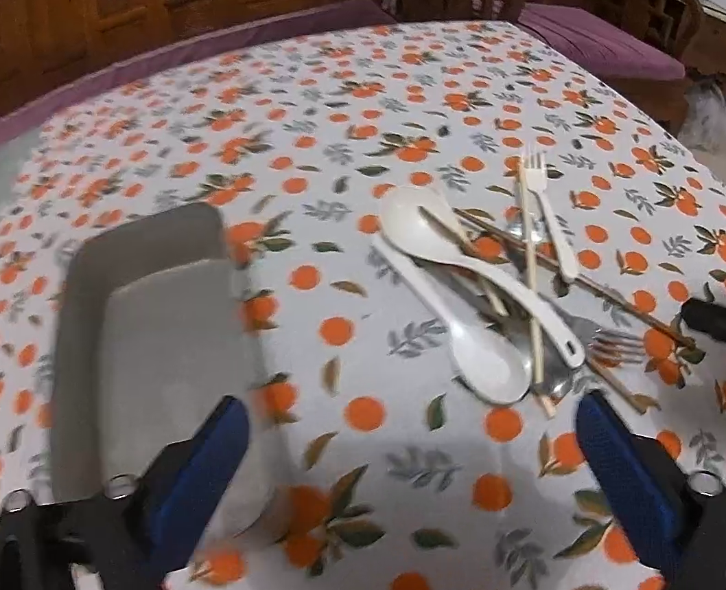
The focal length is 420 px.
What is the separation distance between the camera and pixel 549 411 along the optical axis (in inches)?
8.54

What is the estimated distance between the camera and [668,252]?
28.5 cm

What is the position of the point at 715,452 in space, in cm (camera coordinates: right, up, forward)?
(21.8, -10.5, 18.4)

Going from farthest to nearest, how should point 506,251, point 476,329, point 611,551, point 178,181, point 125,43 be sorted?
1. point 125,43
2. point 178,181
3. point 506,251
4. point 476,329
5. point 611,551

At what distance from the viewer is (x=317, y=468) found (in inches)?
8.31

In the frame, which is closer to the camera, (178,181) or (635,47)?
(178,181)

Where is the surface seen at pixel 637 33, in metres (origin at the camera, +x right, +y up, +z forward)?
(0.881, 0.872, 0.976)

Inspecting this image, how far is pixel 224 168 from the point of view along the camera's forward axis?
0.373 m

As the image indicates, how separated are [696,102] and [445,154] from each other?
157.2 centimetres

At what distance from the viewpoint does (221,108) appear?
1.484ft

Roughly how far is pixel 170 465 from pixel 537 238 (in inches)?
11.52

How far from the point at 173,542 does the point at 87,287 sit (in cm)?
25.2

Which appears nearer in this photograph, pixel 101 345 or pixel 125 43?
pixel 101 345

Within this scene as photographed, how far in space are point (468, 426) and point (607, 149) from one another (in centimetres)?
34.0

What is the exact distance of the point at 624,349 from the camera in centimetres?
23.7

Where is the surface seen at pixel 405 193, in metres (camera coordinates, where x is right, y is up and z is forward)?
(0.033, 0.080, 0.327)

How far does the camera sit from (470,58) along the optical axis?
0.514 m

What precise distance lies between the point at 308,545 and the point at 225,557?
4.6 cm

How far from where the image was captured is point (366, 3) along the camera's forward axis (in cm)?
102.8

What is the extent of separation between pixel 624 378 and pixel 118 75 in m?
1.236

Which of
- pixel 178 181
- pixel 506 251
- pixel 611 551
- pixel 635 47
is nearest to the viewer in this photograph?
pixel 611 551

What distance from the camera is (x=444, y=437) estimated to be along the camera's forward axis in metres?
0.217
